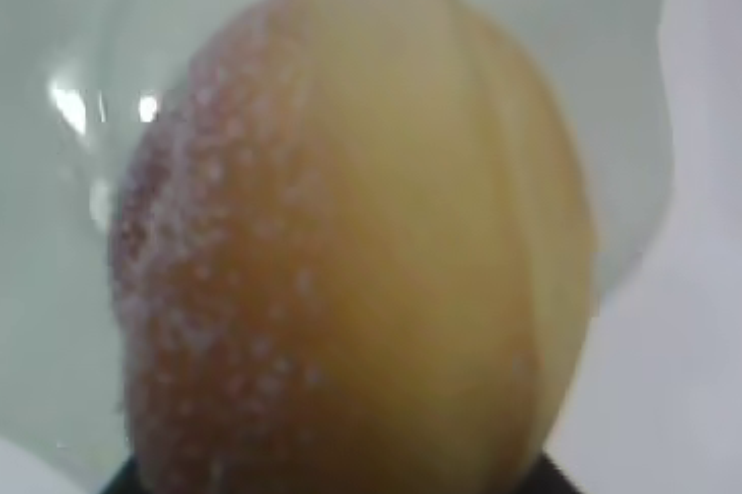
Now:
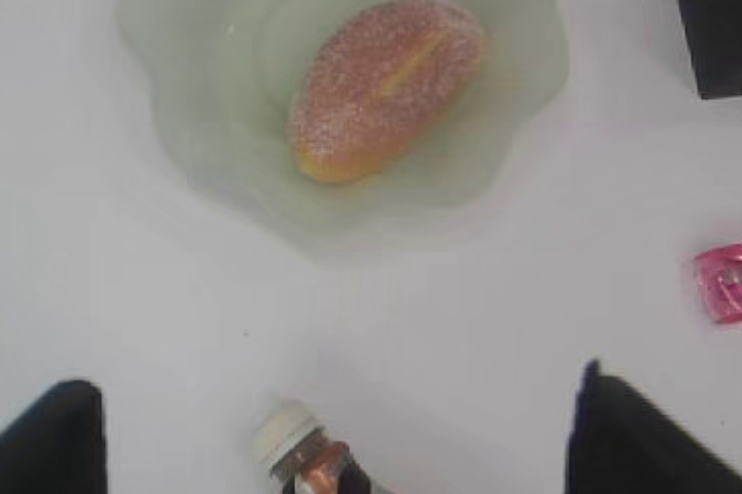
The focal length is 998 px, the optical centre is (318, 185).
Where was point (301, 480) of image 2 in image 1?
out of view
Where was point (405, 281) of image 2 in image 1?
out of view
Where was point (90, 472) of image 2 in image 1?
on the gripper
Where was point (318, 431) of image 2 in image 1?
out of view
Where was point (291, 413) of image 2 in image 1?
out of view
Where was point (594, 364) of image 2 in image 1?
out of view
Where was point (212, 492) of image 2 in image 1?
out of view
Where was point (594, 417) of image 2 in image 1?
on the gripper
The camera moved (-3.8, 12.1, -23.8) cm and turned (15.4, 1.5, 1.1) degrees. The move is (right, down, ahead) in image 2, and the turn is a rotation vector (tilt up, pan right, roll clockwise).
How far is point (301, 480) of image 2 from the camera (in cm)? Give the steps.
Same point in image 1: out of view, so can't triangulate
Estimated depth ~ 43.3 cm
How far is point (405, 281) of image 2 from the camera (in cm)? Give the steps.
Same point in image 1: out of view, so can't triangulate
Estimated depth ~ 50.0 cm
